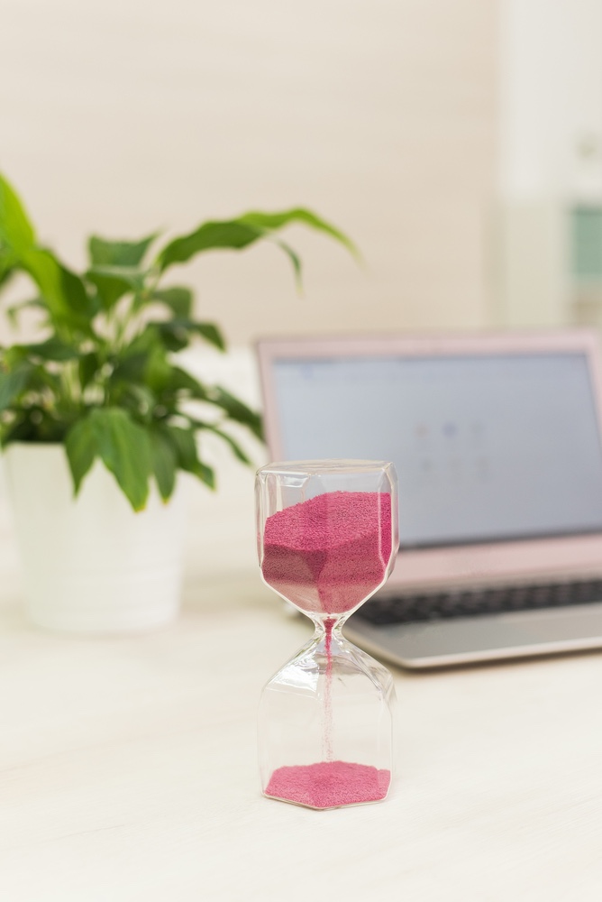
* **the spot at pixel (15, 245) z-depth:** 32.4in
* **the hourglass or the spot at pixel (205, 715) farther away:** the spot at pixel (205, 715)
* **the spot at pixel (94, 627) depth (from camera):** 33.7in
* **the spot at pixel (58, 584) distance from lens:** 33.7in
* **spatial distance the hourglass at (329, 671) to the spot at pixel (15, 245):** 13.3in
